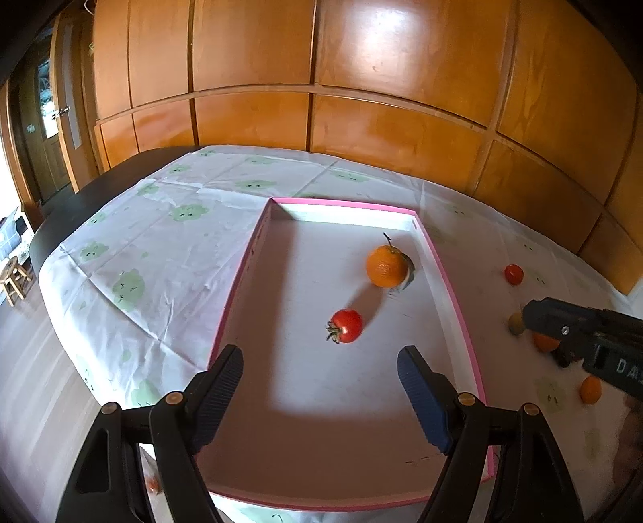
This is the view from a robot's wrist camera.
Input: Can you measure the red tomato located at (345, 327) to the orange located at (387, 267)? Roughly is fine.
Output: ~7 cm
